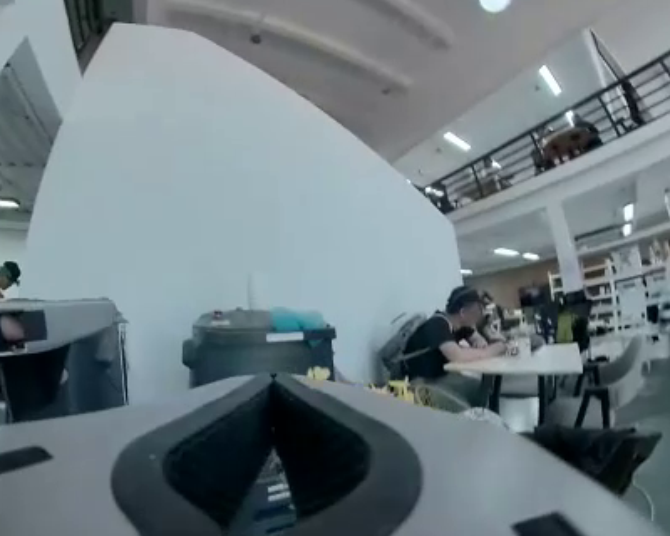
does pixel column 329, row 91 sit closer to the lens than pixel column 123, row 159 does No
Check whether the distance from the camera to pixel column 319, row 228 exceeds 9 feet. No
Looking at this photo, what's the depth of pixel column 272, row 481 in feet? About 2.4 feet
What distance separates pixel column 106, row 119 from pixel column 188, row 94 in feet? About 2.2 feet
